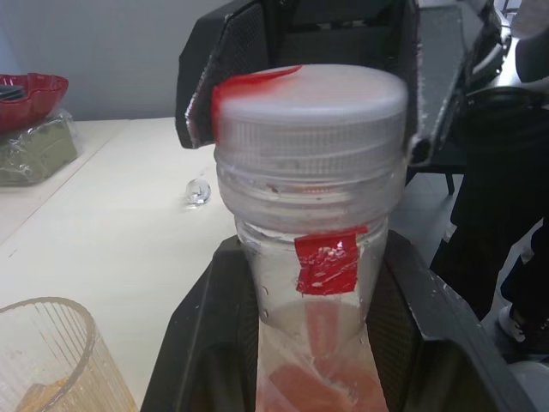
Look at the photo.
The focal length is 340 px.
The surface at (49, 176) lies at roughly 18.5 inches from the camera.
The camera's distance to the surface at (42, 354) comes out to 6.3 inches.
The camera is separated from the surface at (285, 45) by 4.3 inches.
Looking through the camera, the surface at (523, 322) is about 34.1 inches away.
From the lens, the surface at (239, 265) is about 2.7 inches away.
Relative to the camera, the surface at (47, 156) sits at a depth of 18.4 inches.
